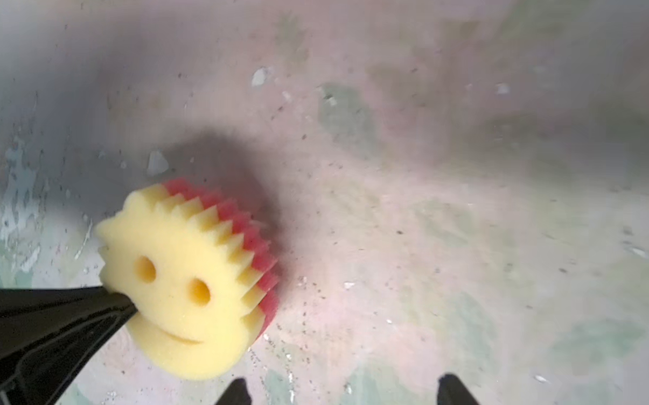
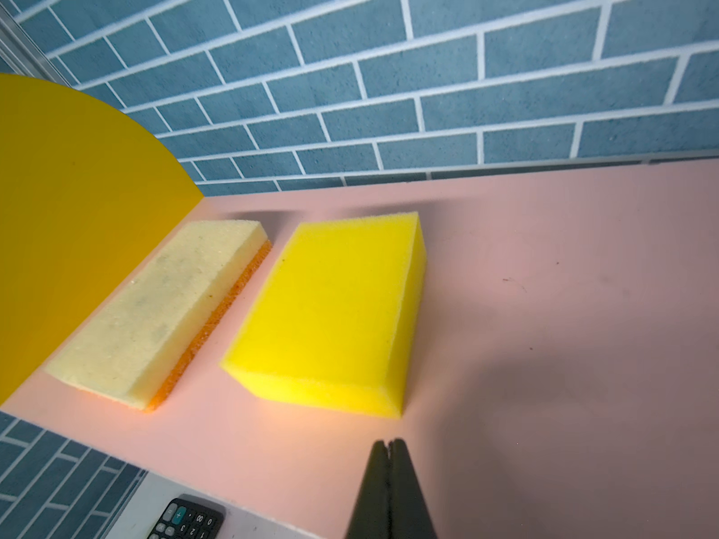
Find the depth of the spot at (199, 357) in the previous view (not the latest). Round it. About 0.20 m
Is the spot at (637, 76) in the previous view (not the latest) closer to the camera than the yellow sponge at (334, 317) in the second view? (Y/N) N
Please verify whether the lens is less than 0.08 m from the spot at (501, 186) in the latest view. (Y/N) N
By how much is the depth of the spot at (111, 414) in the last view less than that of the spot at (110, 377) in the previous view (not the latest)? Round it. 0.14 m
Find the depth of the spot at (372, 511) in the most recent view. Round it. About 0.06 m
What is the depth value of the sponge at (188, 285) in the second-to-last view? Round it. About 0.20 m
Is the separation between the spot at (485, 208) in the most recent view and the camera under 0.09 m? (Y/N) N
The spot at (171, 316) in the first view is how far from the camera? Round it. About 0.20 m
